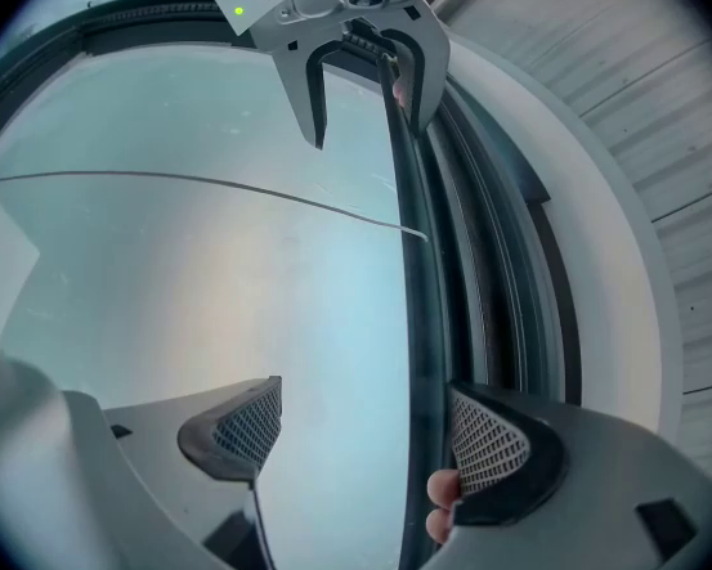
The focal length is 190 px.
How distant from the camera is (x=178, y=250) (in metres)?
0.107

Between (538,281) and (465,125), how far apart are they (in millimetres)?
168

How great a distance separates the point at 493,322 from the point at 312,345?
0.407 feet

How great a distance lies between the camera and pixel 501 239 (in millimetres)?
113

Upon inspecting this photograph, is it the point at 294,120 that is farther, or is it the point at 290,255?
the point at 294,120

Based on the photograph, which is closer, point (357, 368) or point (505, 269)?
point (505, 269)

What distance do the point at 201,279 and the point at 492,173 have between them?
234 millimetres

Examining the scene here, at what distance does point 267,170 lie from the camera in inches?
6.07

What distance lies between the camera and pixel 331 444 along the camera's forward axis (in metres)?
0.120

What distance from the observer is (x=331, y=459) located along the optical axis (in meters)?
0.116

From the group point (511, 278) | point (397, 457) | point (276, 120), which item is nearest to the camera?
point (511, 278)

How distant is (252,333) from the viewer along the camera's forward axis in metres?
0.119

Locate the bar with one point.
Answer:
(415, 341)

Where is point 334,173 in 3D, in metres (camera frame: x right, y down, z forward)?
(-0.023, -0.118, 0.189)

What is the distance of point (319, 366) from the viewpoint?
0.439 ft

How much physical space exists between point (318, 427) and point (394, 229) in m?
0.196

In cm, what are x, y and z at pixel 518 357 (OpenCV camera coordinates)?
(9.6, 4.3, 9.1)

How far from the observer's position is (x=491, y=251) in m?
0.117
